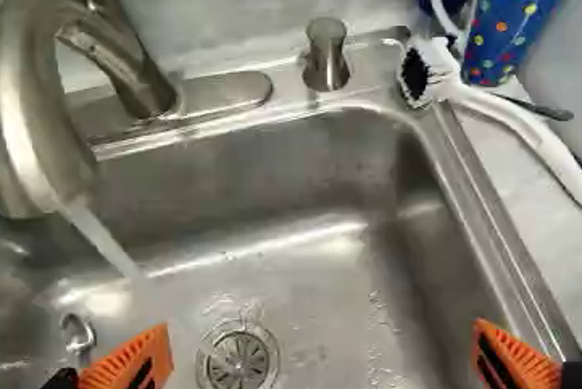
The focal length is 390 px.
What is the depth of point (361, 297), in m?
0.546
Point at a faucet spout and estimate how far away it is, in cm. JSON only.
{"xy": [36, 165], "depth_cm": 17.4}
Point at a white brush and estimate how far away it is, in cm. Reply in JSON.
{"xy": [429, 71], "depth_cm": 37.3}
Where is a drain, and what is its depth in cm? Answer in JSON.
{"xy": [236, 362], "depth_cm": 52.3}
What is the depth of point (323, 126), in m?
0.440
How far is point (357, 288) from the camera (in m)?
0.552
